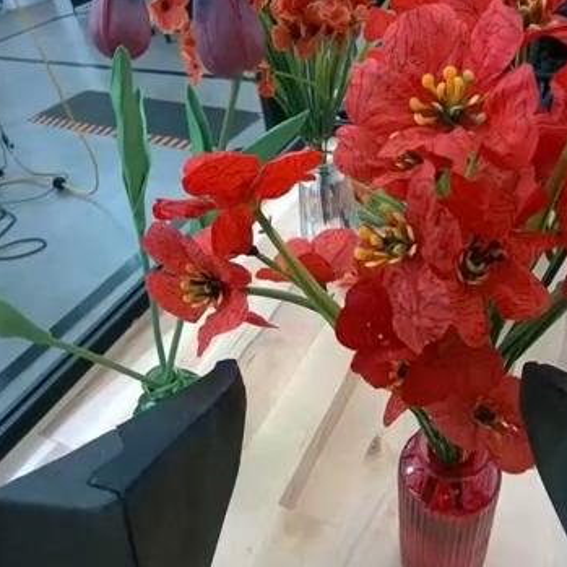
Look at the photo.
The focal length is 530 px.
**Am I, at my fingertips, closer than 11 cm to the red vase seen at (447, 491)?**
No.

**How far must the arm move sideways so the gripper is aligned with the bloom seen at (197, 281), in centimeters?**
4.2 to the left

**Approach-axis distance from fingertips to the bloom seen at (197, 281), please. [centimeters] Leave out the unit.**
1.7

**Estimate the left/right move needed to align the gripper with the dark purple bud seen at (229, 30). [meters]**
0.063 to the left

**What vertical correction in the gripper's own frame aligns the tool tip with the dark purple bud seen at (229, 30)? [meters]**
0.088 up

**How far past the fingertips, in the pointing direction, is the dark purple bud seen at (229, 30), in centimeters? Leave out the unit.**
18.5

